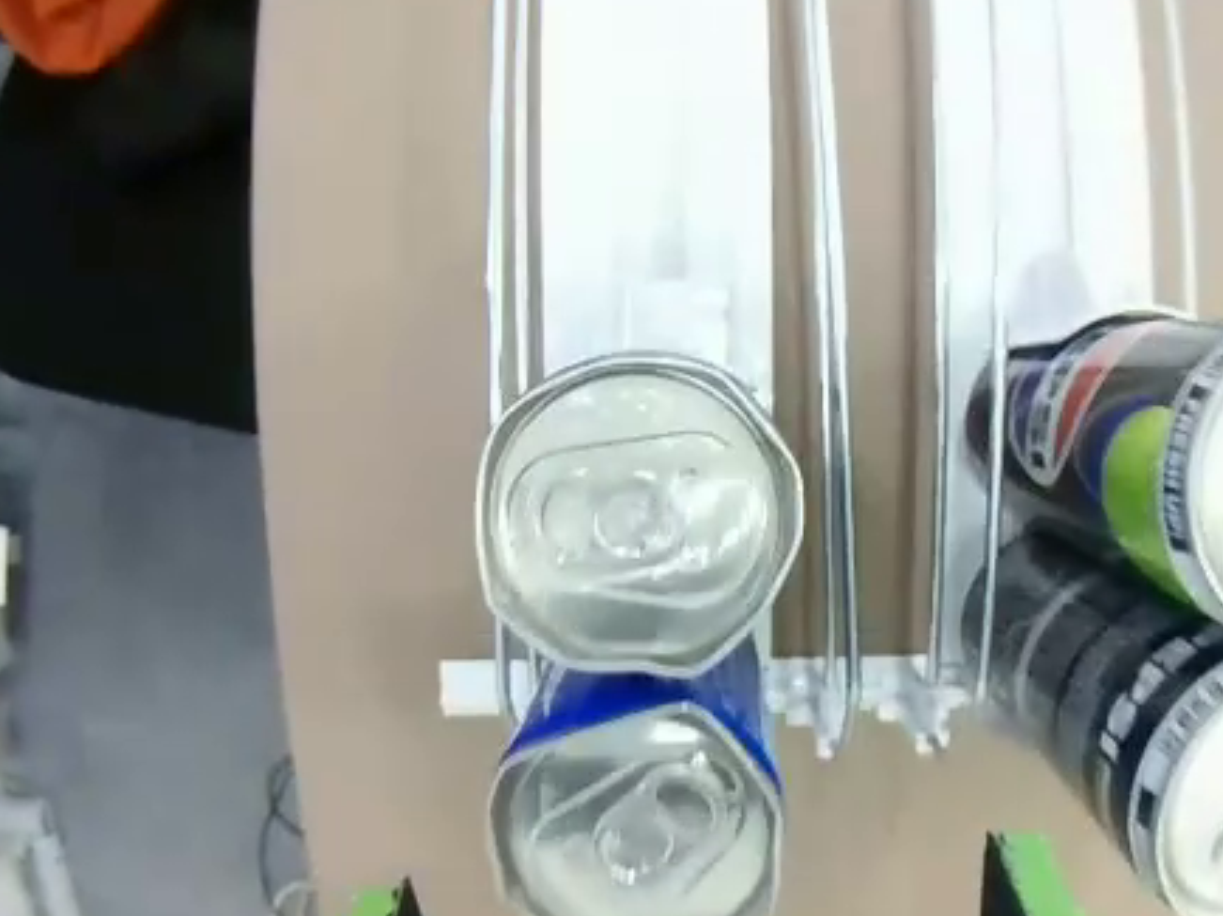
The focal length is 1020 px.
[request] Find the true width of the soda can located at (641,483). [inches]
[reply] 2.0
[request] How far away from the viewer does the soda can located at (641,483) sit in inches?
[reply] 6.0
